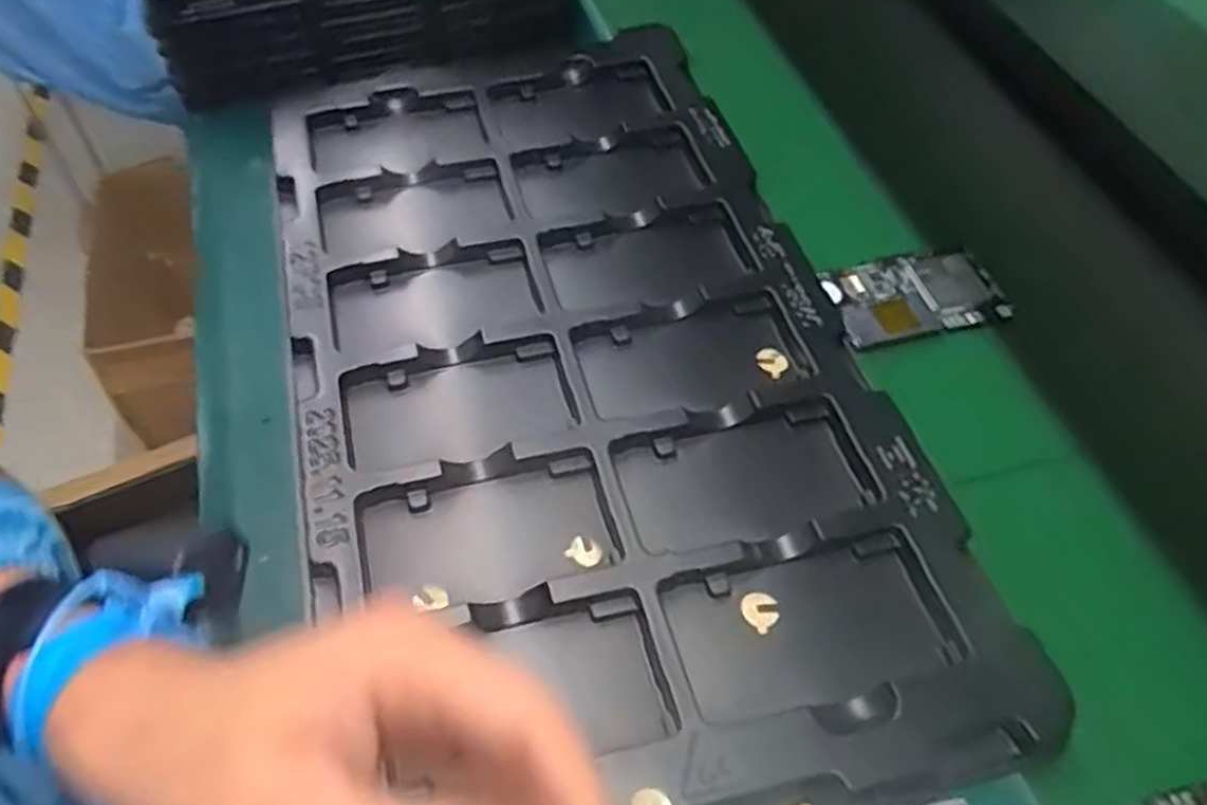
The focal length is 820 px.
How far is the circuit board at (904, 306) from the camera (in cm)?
53.4
